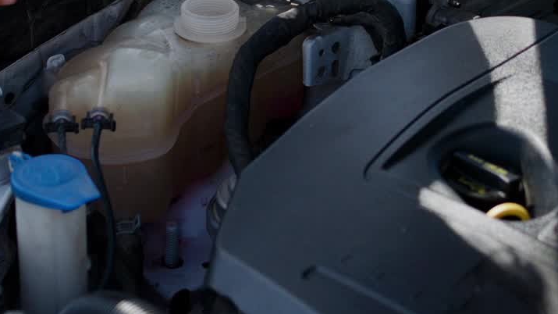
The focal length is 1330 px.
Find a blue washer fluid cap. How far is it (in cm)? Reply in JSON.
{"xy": [52, 180], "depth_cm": 103.2}
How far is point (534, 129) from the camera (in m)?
1.085
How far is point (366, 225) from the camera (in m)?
1.011
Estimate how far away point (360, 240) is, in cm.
100.0
